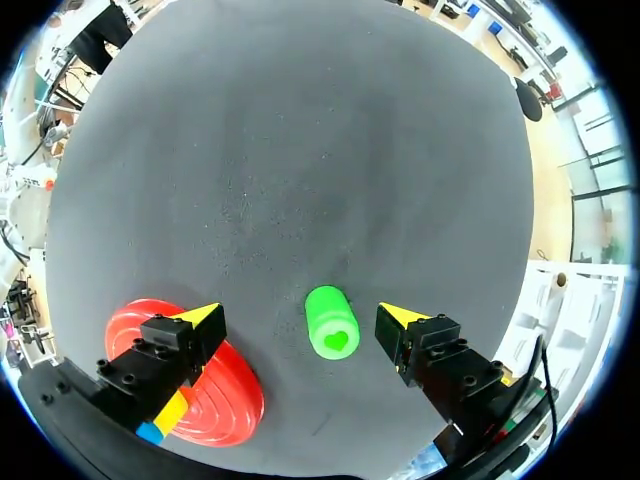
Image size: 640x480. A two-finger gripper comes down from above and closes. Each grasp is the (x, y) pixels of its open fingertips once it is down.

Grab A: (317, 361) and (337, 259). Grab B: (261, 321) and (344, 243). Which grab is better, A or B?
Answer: A

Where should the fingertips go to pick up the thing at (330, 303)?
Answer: [[291, 322], [367, 304]]

